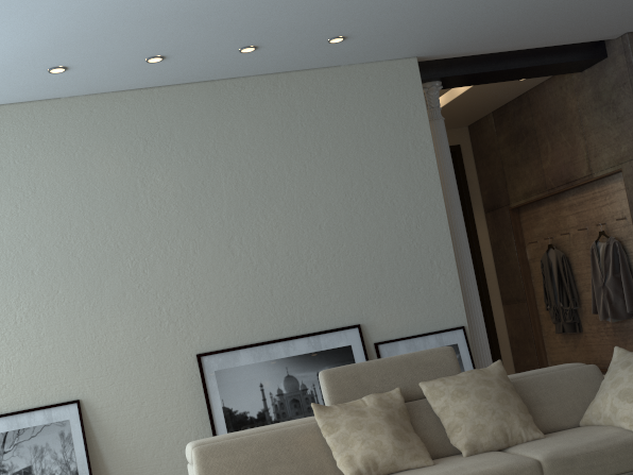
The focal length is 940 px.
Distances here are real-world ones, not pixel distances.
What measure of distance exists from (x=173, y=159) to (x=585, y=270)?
4233 millimetres

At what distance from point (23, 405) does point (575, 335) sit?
211 inches

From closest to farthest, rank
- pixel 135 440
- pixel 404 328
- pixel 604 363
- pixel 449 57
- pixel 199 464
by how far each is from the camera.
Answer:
pixel 199 464 → pixel 135 440 → pixel 404 328 → pixel 449 57 → pixel 604 363

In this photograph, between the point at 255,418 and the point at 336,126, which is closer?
the point at 255,418

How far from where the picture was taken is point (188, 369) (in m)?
6.30

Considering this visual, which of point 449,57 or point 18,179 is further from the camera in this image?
point 449,57

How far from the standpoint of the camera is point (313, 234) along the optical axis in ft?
21.9

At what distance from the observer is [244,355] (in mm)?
6392

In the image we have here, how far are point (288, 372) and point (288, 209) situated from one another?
114 cm

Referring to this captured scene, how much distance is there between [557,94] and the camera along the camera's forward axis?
8.63 metres

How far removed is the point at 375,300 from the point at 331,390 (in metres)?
1.79

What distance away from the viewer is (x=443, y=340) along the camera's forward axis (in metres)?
6.79

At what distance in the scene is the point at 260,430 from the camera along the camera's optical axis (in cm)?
494

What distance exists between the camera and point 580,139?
8377mm

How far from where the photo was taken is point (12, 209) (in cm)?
613

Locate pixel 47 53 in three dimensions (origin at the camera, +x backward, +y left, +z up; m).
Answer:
(-5.40, 1.55, 1.05)

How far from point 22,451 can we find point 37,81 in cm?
234

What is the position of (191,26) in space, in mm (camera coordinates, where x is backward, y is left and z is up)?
(-5427, 715, 1206)

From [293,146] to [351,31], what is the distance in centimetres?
97

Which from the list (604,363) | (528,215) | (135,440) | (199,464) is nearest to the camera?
(199,464)

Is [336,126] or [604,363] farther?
[604,363]

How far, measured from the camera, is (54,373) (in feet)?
19.9

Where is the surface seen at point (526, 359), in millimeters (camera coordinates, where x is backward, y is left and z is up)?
(-9861, -2181, -1275)
